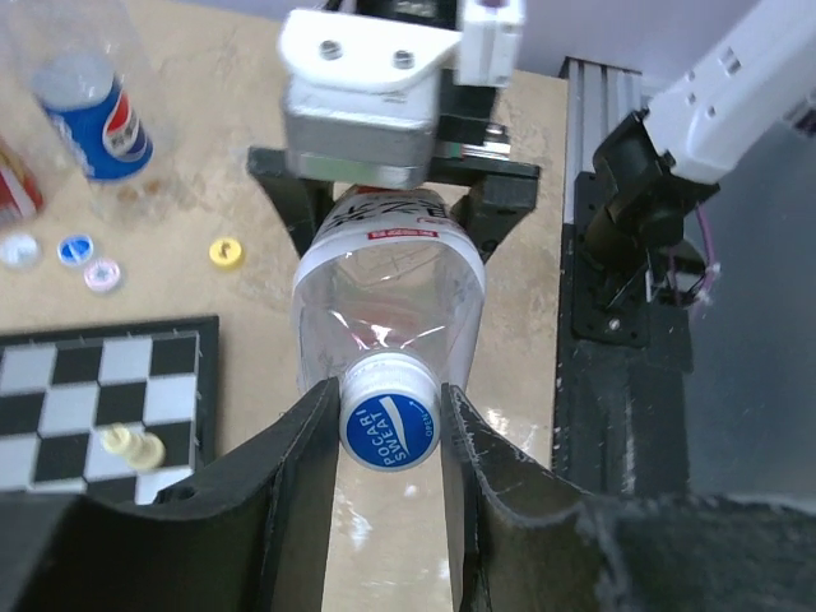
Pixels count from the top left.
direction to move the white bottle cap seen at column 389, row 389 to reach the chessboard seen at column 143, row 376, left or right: left
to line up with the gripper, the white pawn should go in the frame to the right.
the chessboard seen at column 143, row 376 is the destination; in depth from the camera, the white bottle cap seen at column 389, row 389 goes farther
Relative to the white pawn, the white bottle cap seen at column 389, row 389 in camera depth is closer.
